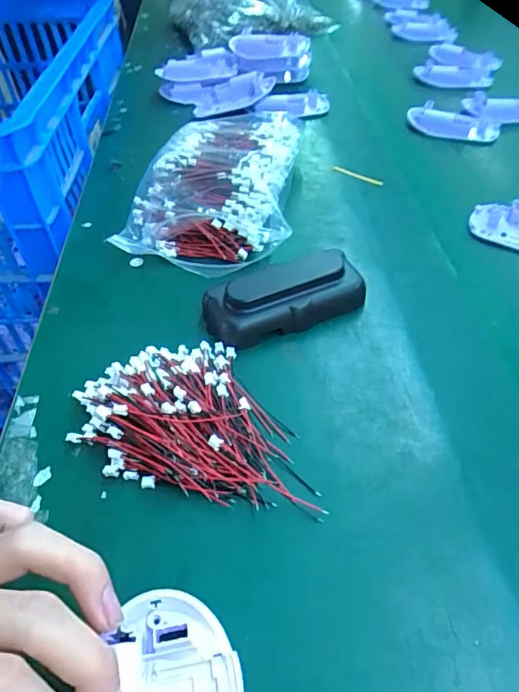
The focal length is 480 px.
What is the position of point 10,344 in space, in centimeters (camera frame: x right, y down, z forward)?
(-29.1, -0.1, 56.5)

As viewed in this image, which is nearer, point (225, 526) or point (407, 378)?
point (225, 526)

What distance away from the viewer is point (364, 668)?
197mm

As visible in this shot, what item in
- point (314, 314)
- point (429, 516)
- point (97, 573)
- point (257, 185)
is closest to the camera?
point (97, 573)

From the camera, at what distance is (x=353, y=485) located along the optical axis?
0.816 feet

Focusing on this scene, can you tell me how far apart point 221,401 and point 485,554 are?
0.497 ft

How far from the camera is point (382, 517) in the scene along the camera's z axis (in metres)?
0.237

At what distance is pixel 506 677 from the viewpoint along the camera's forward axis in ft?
0.626

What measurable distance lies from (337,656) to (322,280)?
0.683ft

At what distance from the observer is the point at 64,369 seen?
1.002 feet

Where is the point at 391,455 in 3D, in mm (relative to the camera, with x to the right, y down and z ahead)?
(71, 59, 259)

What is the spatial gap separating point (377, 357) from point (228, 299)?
102 mm

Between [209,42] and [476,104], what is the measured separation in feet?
1.169

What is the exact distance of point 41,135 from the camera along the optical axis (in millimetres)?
434

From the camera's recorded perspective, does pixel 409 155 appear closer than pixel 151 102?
Yes

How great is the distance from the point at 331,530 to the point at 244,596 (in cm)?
5.0

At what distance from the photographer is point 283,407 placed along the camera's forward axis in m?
0.279

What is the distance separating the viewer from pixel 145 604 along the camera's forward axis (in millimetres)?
209

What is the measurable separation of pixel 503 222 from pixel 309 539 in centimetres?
30.5

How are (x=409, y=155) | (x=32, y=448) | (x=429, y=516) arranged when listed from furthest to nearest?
(x=409, y=155), (x=32, y=448), (x=429, y=516)

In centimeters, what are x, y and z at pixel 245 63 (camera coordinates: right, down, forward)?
(-1.6, -33.2, 56.7)

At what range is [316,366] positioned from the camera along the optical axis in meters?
0.301

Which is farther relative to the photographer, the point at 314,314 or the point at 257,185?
the point at 257,185
